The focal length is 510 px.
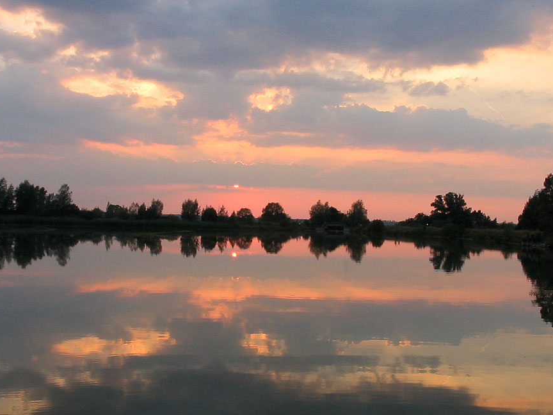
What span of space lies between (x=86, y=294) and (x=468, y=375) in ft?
33.9

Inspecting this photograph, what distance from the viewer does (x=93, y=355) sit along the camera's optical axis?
8.25 metres

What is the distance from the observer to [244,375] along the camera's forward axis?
7.47 metres

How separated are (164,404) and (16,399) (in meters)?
1.88

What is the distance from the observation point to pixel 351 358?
856 cm

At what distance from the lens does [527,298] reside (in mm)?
16412

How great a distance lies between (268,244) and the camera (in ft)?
160

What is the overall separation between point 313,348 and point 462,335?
3.56 m

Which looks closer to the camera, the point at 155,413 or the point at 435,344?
the point at 155,413

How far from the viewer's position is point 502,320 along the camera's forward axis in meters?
12.5

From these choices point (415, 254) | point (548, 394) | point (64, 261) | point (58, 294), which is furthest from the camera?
point (415, 254)

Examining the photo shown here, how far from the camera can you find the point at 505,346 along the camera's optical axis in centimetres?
1000

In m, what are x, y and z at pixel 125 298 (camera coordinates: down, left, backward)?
(2.47, 4.12, -13.68)

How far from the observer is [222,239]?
192 feet

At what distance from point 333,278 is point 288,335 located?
381 inches

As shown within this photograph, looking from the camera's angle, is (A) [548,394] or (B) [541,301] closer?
(A) [548,394]

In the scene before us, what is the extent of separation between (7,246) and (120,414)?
2945 centimetres

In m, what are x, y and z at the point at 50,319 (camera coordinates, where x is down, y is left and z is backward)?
(2.42, 4.86, -10.80)

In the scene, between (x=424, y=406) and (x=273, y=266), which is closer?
(x=424, y=406)

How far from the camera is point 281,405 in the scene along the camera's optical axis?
6403mm

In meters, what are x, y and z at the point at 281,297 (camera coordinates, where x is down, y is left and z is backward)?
(2.58, -0.13, -14.56)

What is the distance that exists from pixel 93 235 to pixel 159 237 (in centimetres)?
704

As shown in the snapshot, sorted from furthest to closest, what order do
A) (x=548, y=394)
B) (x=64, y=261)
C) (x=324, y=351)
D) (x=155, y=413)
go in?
(x=64, y=261) → (x=324, y=351) → (x=548, y=394) → (x=155, y=413)
